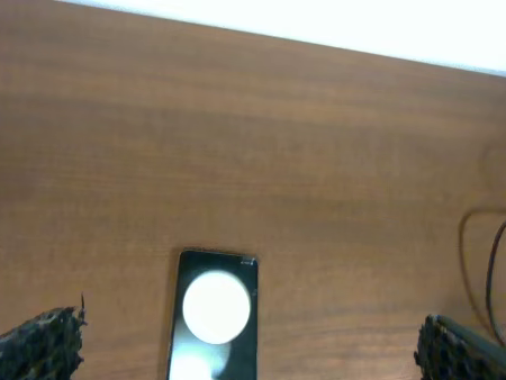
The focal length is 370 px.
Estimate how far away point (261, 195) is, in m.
0.378
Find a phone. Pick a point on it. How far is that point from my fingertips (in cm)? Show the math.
Where the fingertips would meet: pixel (252, 332), depth ≈ 9.5 cm
Phone: pixel (214, 331), depth ≈ 29.6 cm
Ahead = object depth − fingertip depth = 29.6 − 9.5 = 20.1 cm
Right of the fingertips ≈ -3.3 cm
Down from the fingertips ≈ 7.0 cm
Straight-line distance = √(ahead² + right² + down²) = √(20.1² + (-3.3)² + 7.0²) = 21.5 cm
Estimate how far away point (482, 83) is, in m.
0.604
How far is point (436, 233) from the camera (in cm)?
42.1
